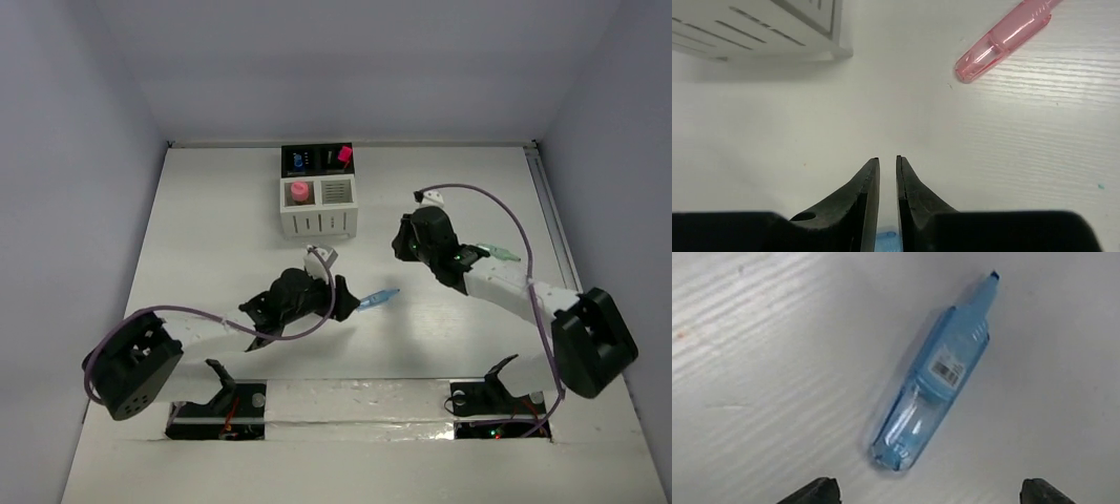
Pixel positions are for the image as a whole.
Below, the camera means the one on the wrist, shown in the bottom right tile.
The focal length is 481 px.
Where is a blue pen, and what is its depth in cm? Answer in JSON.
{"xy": [931, 385], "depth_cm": 21.2}
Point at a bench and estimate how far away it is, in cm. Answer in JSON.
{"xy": [699, 281], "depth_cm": 18.5}
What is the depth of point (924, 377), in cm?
21.1
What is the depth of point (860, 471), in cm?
20.3
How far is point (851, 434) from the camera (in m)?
0.204
